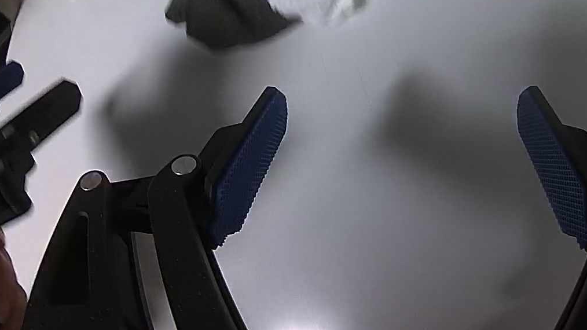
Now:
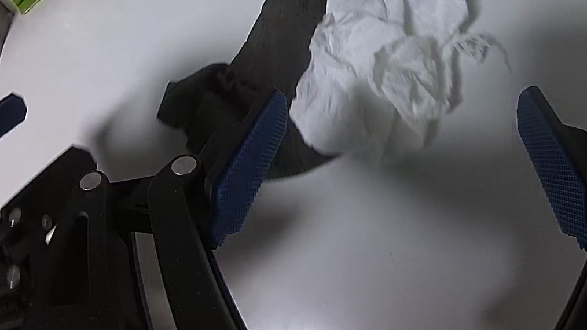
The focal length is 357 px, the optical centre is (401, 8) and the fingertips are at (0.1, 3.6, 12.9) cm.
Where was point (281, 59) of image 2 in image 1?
out of view
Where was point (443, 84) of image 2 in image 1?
out of view
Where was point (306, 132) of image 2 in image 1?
[273, 1]
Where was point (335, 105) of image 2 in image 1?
out of view
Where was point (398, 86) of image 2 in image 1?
out of view
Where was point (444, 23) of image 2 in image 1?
out of view
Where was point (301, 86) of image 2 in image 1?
out of view
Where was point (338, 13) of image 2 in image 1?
out of view
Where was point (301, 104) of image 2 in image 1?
out of view
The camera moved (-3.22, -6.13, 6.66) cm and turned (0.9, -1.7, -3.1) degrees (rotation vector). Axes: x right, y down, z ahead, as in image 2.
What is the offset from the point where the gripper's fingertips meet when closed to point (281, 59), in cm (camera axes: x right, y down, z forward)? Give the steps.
In image 1: out of view, so can't triangulate
Estimated depth ~ 16.9 cm
Right of the camera ~ -6.0 cm
Down from the camera ~ 2.6 cm
Offset = (right, down, depth) - fingertips = (-6.0, 2.6, 16.9) - (0.1, 3.6, 12.9) = (-6.1, -1.0, 4.0) cm
Between the fingers? no
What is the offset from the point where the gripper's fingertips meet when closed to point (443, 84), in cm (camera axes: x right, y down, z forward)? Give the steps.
In image 1: out of view, so can't triangulate
Estimated depth ~ 16.9 cm
Right of the camera = (x - centre x) * depth / focal length = (443 - 401) * 16.9 / 357 = 2.0 cm
Down from the camera = (y - centre y) * depth / focal length = (84 - 8) * 16.9 / 357 = 3.6 cm
Offset = (right, down, depth) - fingertips = (2.0, 3.6, 16.9) - (0.1, 3.6, 12.9) = (1.9, 0.0, 4.0) cm
Between the fingers? no
